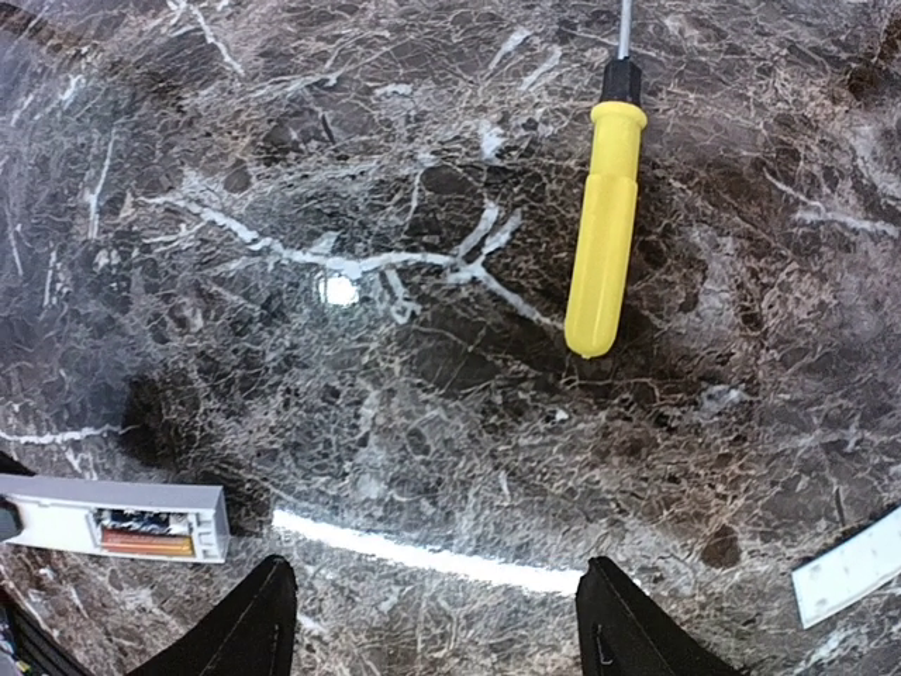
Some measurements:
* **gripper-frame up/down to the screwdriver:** 7 centimetres up.
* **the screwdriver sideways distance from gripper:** 5 centimetres right.
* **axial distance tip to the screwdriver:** 8 centimetres.
